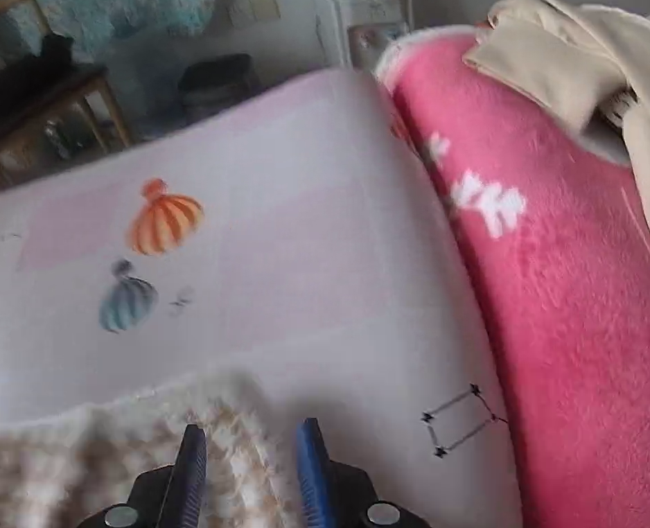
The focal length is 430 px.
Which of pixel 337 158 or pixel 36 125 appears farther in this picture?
pixel 36 125

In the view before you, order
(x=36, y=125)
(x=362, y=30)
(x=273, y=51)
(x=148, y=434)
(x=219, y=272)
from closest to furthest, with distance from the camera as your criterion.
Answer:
(x=148, y=434) < (x=219, y=272) < (x=36, y=125) < (x=362, y=30) < (x=273, y=51)

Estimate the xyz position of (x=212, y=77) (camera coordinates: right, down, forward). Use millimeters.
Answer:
(-324, -596, 1221)

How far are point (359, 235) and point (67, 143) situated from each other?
5.164 ft

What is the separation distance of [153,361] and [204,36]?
4.838ft

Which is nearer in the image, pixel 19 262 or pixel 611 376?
pixel 611 376

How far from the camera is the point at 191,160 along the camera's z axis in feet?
1.154

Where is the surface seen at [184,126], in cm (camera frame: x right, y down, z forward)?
(-46.1, -49.0, 136.9)

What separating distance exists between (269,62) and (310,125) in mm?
1357

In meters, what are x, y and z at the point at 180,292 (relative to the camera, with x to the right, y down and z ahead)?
(-0.090, 0.017, 0.256)

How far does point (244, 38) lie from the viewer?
1401 millimetres

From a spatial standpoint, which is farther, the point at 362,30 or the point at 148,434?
the point at 362,30

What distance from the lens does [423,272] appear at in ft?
0.711

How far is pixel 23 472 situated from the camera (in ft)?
0.396

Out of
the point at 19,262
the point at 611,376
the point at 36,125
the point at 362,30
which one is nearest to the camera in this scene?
the point at 611,376

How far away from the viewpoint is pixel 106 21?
3.964 ft

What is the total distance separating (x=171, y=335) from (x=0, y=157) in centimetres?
88.7

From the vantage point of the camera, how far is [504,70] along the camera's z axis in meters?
0.284

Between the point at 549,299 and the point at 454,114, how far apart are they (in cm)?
16.2

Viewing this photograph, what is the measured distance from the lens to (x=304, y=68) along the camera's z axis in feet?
5.036

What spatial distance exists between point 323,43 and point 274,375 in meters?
1.510

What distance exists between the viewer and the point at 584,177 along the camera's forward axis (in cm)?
22.6

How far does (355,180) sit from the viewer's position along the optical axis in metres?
0.268
